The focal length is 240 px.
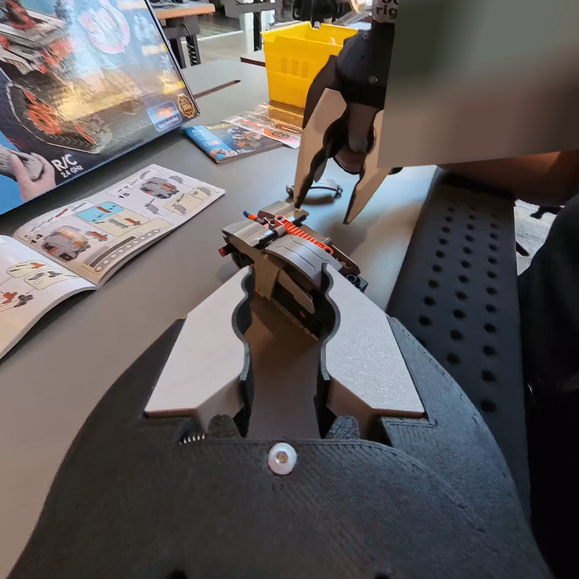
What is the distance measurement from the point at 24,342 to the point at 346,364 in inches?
9.64

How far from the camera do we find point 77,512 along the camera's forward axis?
1.83 inches

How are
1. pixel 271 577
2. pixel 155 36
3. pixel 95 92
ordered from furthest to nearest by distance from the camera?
pixel 155 36 > pixel 95 92 > pixel 271 577

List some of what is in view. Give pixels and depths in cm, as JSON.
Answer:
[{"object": "toy box", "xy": [78, 78], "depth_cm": 27.0}]

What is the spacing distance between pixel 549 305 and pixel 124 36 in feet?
1.77

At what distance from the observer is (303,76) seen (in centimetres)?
47.1

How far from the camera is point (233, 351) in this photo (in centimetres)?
7.9

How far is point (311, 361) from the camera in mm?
188

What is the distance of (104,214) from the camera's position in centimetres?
26.8

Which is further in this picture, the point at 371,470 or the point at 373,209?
the point at 373,209

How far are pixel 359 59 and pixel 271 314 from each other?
0.22 m

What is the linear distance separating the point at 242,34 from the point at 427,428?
247.51 inches

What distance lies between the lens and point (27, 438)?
0.488 ft

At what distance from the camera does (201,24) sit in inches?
160.59

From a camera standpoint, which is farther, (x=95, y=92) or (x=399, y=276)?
(x=95, y=92)

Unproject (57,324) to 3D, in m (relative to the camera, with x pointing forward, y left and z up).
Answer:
(0.194, 0.186, -0.028)

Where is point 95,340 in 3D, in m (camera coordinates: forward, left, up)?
(0.188, 0.150, -0.040)

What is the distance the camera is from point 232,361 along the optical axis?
7.6 cm
